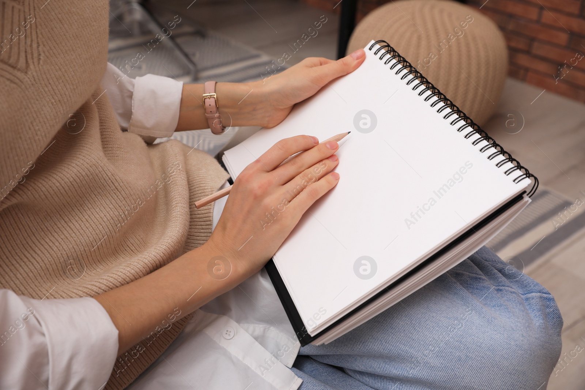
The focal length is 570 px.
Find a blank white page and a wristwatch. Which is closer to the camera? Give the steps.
Blank white page: pixel (378, 188), depth ≈ 51.7 cm
Wristwatch: pixel (212, 108), depth ≈ 68.4 cm
Comparison: 51.7 < 68.4
Closer to the camera: blank white page
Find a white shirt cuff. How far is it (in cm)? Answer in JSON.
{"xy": [155, 106], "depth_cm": 67.8}
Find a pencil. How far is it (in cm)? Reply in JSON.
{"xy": [229, 189], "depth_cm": 57.4}
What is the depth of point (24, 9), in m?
0.489
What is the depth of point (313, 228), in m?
0.529
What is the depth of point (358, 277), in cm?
48.6
